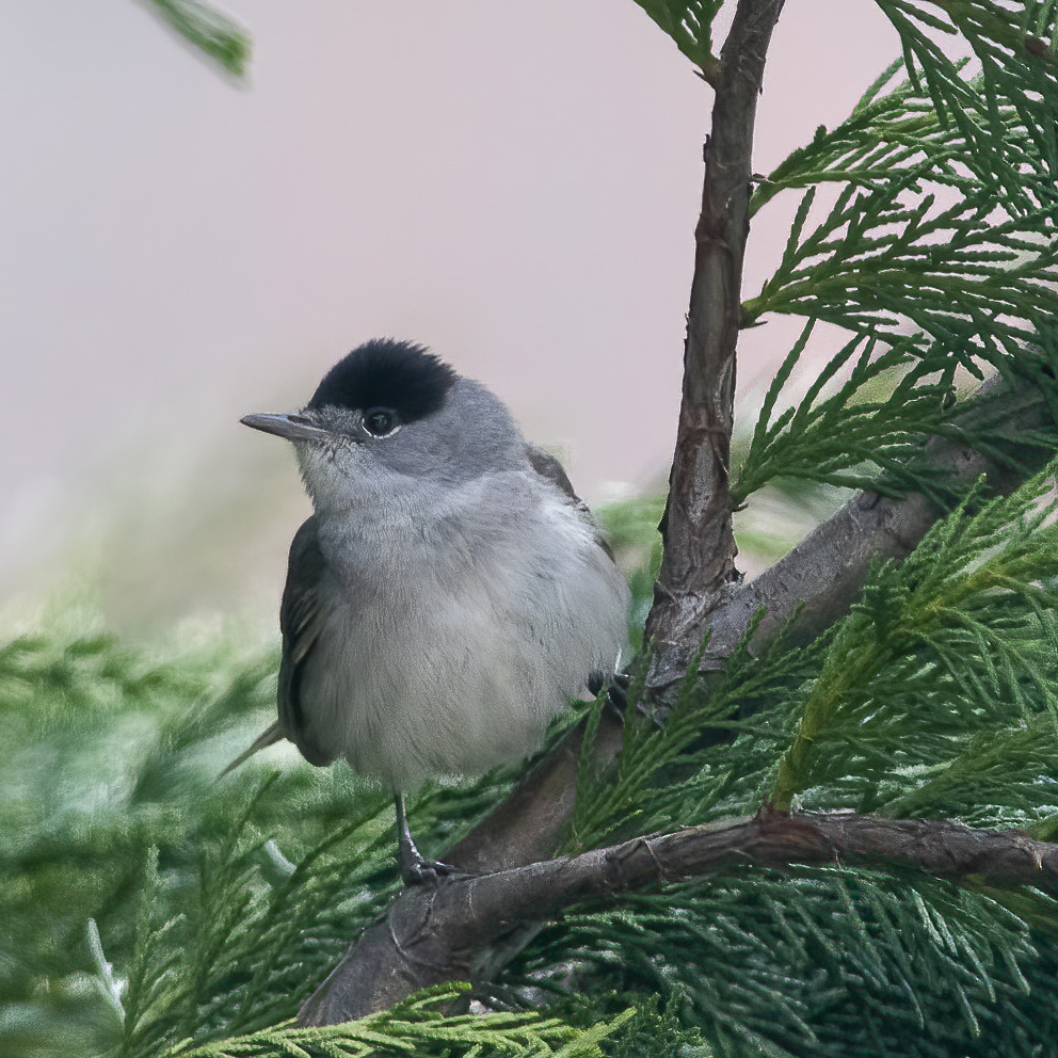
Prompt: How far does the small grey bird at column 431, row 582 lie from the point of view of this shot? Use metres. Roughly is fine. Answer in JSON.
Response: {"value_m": 0.36}

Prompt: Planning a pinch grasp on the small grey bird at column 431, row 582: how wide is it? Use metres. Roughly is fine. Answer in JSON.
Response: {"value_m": 0.06}

